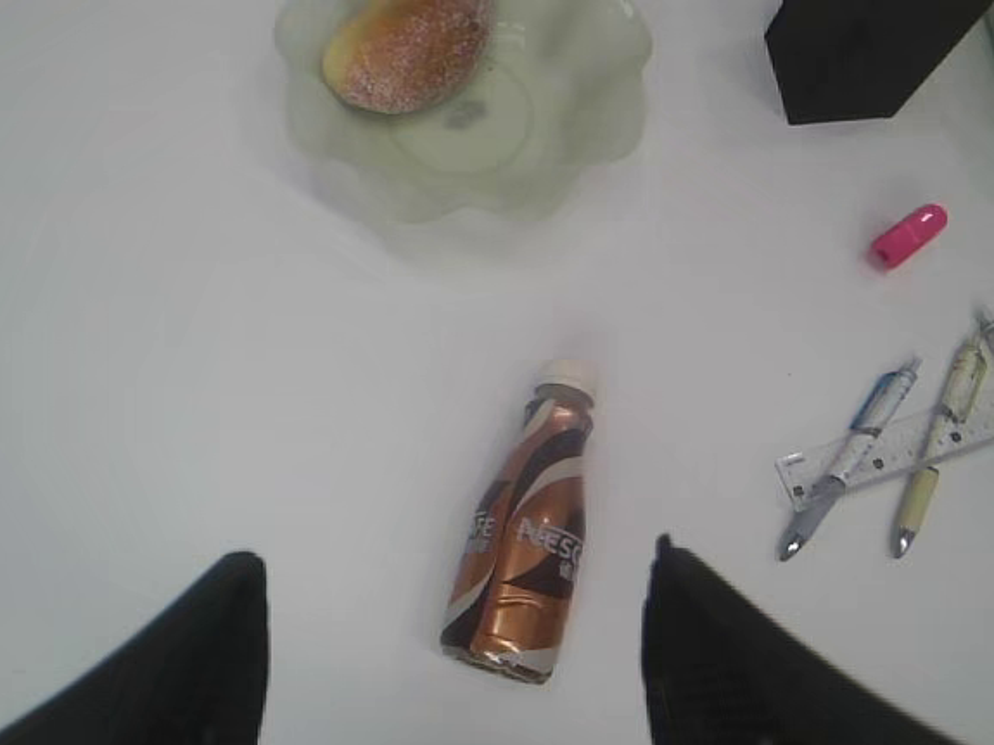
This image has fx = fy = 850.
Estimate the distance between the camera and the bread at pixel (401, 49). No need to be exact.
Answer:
About 49 centimetres
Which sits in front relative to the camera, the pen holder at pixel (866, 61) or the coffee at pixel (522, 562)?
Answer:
The coffee
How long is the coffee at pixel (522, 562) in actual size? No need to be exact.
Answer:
About 16 centimetres
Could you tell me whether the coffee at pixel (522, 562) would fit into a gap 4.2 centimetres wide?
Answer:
No
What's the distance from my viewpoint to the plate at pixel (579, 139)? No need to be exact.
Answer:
About 51 centimetres
